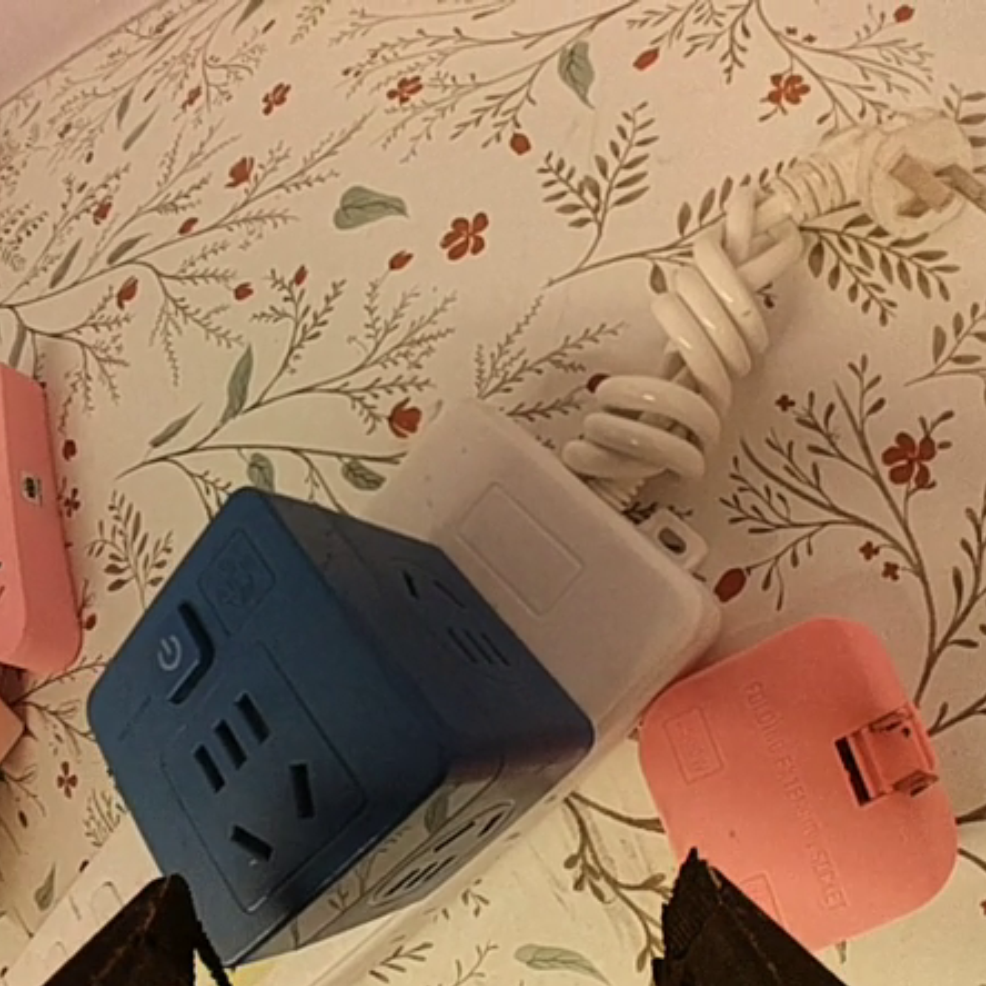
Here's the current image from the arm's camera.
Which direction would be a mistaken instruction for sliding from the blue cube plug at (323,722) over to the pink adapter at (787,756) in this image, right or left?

left

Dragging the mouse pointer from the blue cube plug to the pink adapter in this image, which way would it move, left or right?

right

